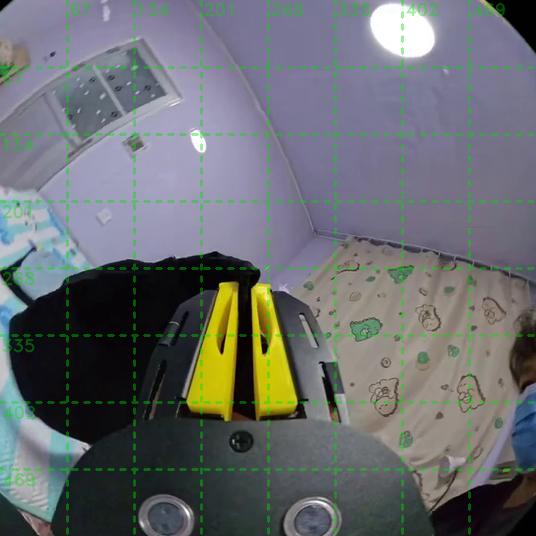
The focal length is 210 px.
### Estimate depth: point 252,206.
The depth is 2.57 metres.

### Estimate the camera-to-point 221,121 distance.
I'd say 2.10 metres.

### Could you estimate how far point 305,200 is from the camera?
About 3.06 metres.

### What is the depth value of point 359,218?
2.54 metres from the camera.

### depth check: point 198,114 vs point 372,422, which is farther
My answer is point 198,114.

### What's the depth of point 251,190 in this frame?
Around 2.53 metres.

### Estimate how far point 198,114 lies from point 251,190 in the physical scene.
Around 1.13 metres, point to point.

